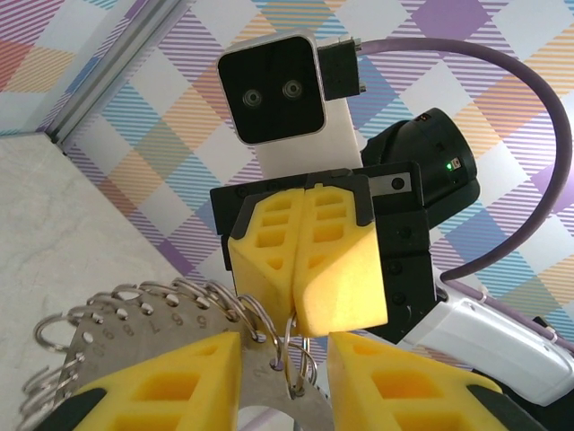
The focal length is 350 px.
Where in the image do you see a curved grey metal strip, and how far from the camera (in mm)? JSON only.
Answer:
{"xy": [117, 328], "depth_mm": 112}

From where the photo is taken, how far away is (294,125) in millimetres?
157

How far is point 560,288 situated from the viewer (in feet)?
2.228

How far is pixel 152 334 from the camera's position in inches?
4.31

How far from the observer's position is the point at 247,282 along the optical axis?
110mm

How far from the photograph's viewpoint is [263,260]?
106 millimetres

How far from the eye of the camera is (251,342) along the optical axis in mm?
98

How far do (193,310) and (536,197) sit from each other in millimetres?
721

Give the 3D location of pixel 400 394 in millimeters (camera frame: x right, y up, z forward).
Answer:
(25, -37, 73)

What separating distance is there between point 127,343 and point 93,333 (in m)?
0.013

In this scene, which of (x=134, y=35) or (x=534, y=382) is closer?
(x=534, y=382)

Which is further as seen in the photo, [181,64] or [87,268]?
[181,64]

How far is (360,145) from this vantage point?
2.114 ft

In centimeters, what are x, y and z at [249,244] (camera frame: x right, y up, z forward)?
(-1.1, -0.9, 11.5)

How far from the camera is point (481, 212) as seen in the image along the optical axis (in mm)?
652

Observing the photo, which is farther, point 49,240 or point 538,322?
point 49,240

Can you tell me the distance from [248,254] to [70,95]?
69.7cm

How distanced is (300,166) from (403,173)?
0.160 feet
